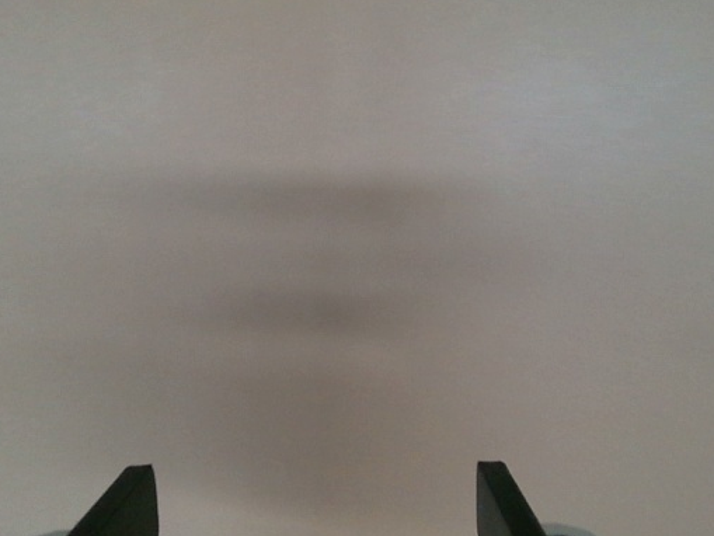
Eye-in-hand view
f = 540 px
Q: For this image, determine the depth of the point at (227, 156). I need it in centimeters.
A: The depth is 49.0 centimeters.
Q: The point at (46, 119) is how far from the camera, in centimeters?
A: 50.6 centimeters.
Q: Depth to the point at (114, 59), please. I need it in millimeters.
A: Its depth is about 482 millimeters.
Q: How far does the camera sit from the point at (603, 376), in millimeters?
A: About 485 millimeters from the camera.
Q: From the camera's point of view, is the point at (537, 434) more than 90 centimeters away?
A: No
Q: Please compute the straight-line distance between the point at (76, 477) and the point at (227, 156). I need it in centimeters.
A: Around 38.1 centimeters.
